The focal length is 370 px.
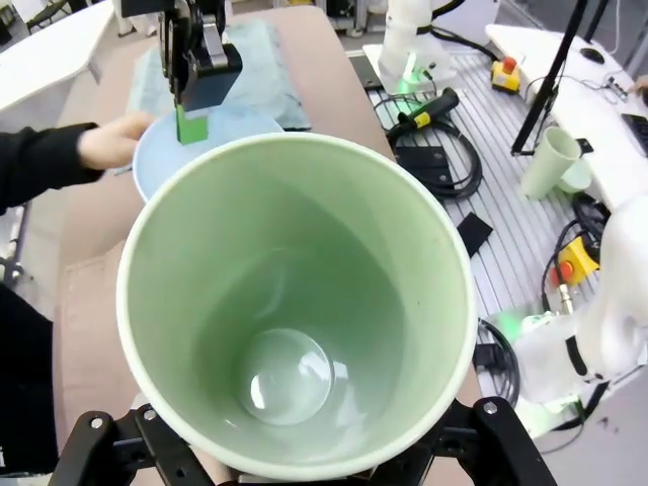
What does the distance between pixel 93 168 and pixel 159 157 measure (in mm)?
191

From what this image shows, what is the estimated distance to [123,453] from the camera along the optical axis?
0.083 meters

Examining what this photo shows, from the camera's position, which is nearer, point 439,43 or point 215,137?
point 215,137

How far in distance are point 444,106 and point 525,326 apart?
529mm

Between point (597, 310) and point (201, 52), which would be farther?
point (597, 310)

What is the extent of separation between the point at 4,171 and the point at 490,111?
3.384ft

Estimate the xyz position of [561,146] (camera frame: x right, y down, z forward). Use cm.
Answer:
(50.0, -21.3, 61.3)

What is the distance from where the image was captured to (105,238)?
0.533 meters

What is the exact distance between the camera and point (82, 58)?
84.1 cm

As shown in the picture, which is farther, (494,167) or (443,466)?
(494,167)

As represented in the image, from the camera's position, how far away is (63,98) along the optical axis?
2116 millimetres

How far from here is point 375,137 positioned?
0.611 meters

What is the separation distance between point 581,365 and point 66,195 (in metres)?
2.221

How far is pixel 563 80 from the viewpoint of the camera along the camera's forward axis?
827mm

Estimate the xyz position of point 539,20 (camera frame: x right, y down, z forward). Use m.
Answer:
(2.004, -2.068, 2.401)

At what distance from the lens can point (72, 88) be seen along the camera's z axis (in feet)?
7.137

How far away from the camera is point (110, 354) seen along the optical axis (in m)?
0.447

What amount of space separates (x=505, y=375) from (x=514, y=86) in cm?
78.5

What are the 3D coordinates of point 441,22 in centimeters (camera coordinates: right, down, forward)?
(80.3, -145.6, 194.1)

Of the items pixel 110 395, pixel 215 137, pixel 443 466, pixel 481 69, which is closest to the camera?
pixel 215 137

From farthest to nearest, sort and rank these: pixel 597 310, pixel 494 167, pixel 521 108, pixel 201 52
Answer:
1. pixel 521 108
2. pixel 494 167
3. pixel 597 310
4. pixel 201 52

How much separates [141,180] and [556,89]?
2.202ft

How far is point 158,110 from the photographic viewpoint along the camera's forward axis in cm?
65.2
